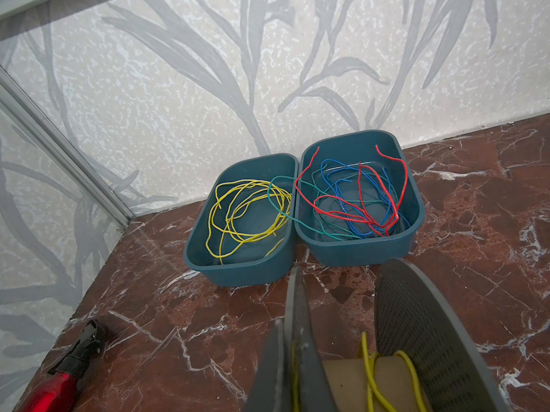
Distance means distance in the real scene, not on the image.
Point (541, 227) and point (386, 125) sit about 29 centimetres from each other.
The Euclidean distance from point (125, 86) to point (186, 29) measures 16 centimetres.
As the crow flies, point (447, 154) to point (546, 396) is 35 centimetres.
